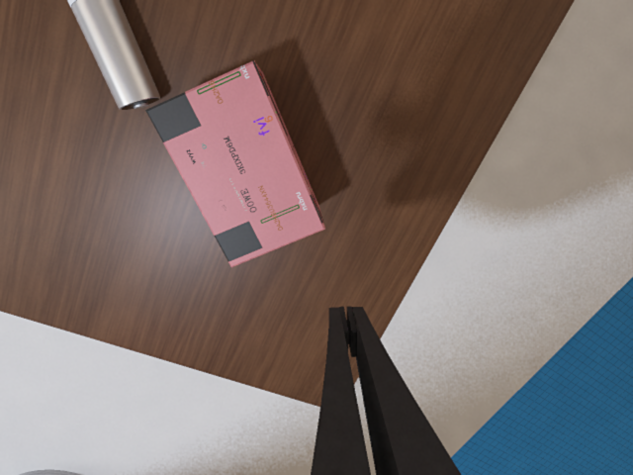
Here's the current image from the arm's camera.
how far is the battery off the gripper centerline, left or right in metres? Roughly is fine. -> left by 0.09
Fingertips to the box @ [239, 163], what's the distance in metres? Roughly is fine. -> 0.07
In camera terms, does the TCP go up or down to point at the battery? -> up
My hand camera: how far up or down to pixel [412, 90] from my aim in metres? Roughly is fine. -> up by 0.07
